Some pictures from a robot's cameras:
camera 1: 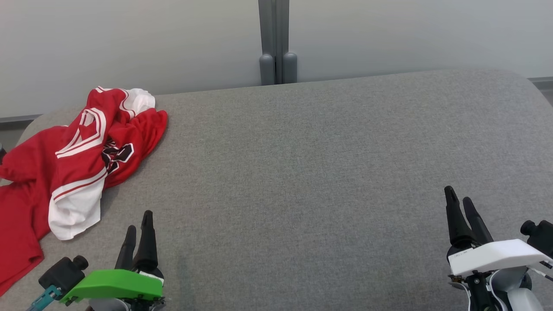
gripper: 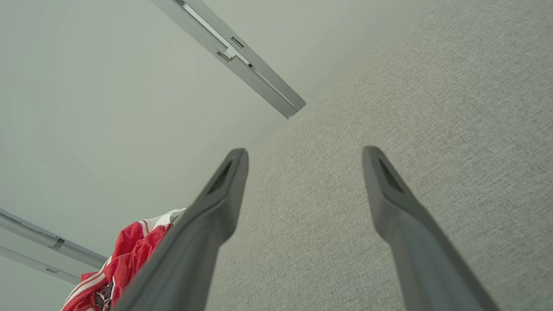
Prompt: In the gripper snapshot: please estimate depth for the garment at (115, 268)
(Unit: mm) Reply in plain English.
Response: The distance between the lens and the garment at (115, 268) is 521 millimetres.

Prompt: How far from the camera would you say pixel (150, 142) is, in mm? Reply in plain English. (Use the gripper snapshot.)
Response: The z-distance from the camera to pixel (150, 142) is 881 millimetres.

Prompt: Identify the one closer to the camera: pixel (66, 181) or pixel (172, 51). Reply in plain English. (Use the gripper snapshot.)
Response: Comparing pixel (66, 181) and pixel (172, 51), the smaller distance from the camera belongs to pixel (172, 51).

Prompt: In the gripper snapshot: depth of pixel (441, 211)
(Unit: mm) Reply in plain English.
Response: The camera depth at pixel (441, 211) is 192 millimetres.

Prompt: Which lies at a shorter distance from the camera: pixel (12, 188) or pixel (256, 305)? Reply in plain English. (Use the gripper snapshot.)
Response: Of the two, pixel (12, 188) and pixel (256, 305), the one nearest the camera is pixel (256, 305).

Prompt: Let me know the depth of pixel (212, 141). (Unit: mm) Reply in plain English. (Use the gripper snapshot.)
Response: In camera coordinates, pixel (212, 141) has a depth of 876 millimetres.

